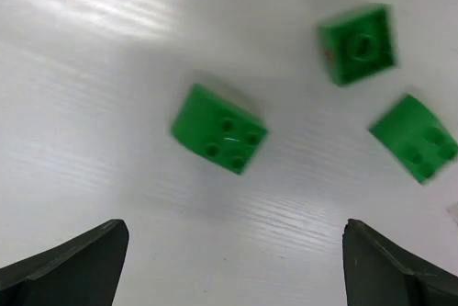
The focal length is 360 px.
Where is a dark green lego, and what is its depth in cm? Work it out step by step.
Position in the image: (408, 130)
Opposite edges: (390, 111), (442, 165)
Apparent span = sqrt((442 - 390)**2 + (165 - 111)**2) = 75 px
Physical span ~ 4.6 cm
Depth = focal length * physical span / apparent span = 360 * 4.6 / 75 = 22.1 cm
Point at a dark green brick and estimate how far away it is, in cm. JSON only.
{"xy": [356, 39], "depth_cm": 17.8}
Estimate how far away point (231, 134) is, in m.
0.196
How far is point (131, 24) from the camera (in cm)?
18.4
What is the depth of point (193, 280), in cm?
26.9
